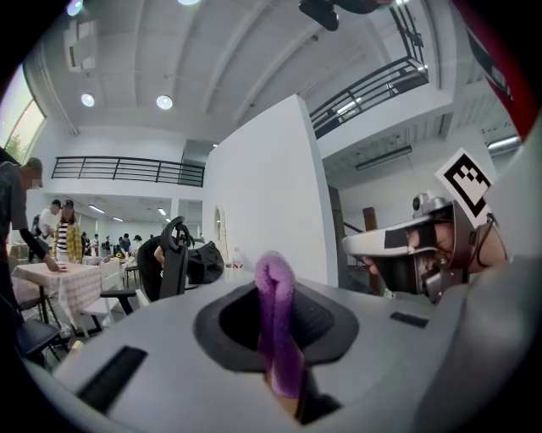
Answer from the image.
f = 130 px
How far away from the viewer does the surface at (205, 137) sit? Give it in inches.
162.1 in
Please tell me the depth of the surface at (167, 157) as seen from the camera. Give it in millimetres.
3325 mm
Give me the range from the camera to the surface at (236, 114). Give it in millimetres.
4267 mm
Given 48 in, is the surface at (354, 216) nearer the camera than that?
no
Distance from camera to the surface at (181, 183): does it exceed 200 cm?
yes
